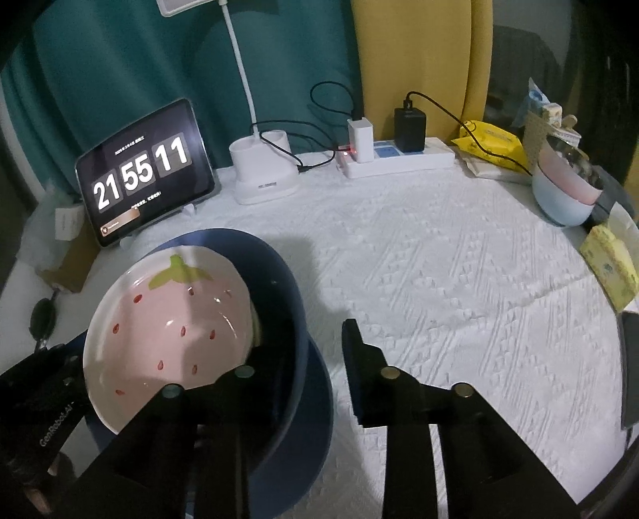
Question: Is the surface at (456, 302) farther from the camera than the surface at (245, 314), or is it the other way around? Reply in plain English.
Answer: The surface at (456, 302) is further away.

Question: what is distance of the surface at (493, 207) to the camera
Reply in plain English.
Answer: Approximately 27.8 centimeters.

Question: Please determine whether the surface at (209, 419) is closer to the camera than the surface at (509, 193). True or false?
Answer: True

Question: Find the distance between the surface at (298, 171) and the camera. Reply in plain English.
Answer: 37.3 centimeters, roughly.

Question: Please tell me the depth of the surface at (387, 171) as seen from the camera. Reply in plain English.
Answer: Maybe 34.8 centimeters.

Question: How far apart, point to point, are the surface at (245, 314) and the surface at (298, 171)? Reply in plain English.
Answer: The distance is about 31.3 centimeters.

